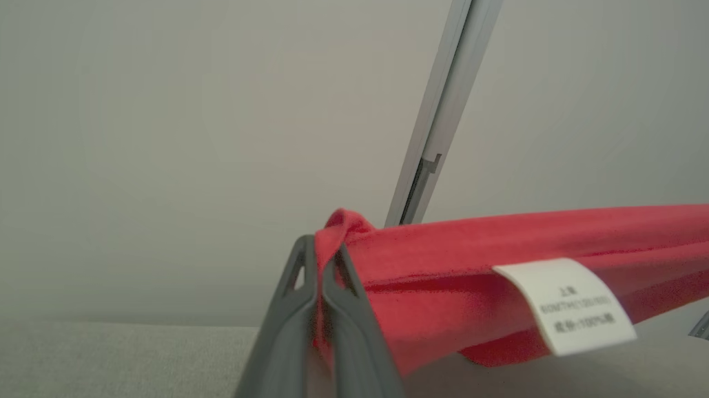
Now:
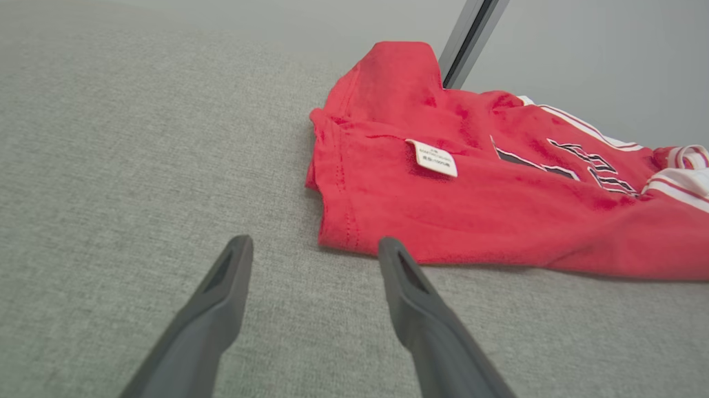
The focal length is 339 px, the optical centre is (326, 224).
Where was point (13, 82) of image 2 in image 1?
out of view
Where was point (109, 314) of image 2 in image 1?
out of view
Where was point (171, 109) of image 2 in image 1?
out of view
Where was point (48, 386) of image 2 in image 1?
out of view
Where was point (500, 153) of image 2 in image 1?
out of view
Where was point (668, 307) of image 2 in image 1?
out of view
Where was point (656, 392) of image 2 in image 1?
out of view
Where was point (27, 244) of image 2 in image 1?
out of view
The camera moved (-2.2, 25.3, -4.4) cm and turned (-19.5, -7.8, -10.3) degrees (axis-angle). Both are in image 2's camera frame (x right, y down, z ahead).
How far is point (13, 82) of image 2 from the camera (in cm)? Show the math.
Same point in image 1: out of view, so can't triangulate
Estimated depth ~ 19.7 cm
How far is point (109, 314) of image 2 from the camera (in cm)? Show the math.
Same point in image 1: out of view, so can't triangulate
Estimated depth ~ 12.0 cm
